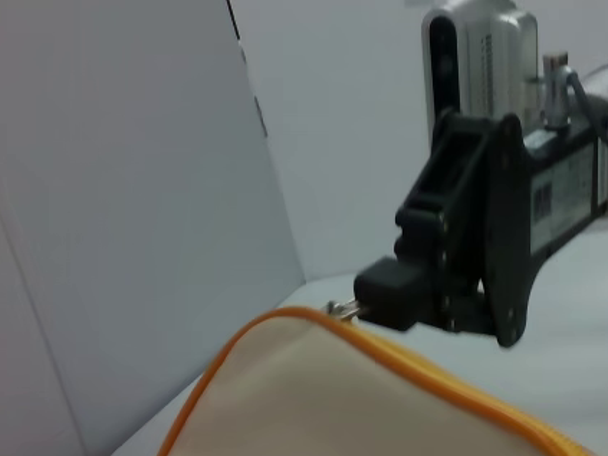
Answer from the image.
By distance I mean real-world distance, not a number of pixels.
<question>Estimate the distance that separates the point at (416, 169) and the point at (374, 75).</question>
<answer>Approximately 4 inches.</answer>
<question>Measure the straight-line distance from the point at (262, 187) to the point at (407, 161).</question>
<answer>It comes to 6 inches.</answer>
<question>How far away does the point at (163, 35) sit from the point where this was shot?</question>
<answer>32 inches, roughly.</answer>
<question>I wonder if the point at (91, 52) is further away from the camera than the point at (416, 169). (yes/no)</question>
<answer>no</answer>
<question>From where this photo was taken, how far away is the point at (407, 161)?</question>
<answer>Looks like 36 inches.</answer>
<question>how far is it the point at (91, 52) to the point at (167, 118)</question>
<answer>4 inches</answer>
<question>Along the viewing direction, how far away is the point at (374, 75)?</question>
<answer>I'd say 36 inches.</answer>
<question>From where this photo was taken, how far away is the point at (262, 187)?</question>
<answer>Roughly 37 inches from the viewpoint.</answer>
